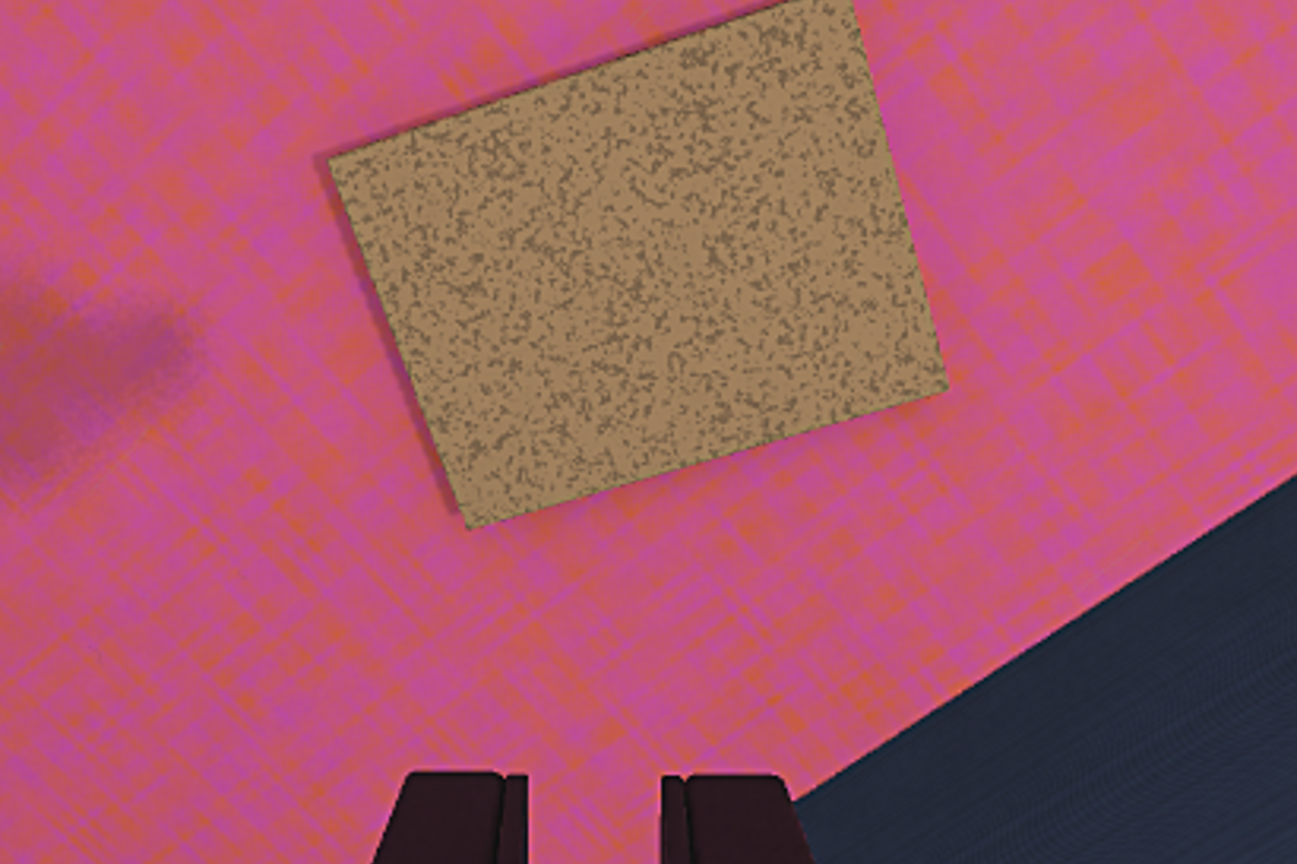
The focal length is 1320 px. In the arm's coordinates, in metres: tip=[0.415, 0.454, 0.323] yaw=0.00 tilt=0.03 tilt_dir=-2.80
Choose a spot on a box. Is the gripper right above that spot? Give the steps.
Box: at (650, 261)
Where the gripper would land: (625, 265)
Offset right in the picture ≈ 0.008 m
Offset up in the picture ≈ 0.001 m
Picture right, in the arm's axes = (cos(yaw), sin(yaw)) = (cos(0.00), sin(0.00)) = (1.000, 0.000)
Picture up, in the arm's axes = (-sin(yaw), cos(yaw)) = (0.000, 1.000)
Move = offset right × picture right + offset up × picture up = 0.008 × (1.000, 0.000) + 0.001 × (0.000, 1.000) = (0.008, 0.001) m
Target = tip + move = (0.415, 0.454) + (0.008, 0.001) = (0.423, 0.455) m
Distance to move = √(0.008² + 0.001²) = 0.008 m
Lined up (within 0.02 m)? 0.008 < 0.02, so yes
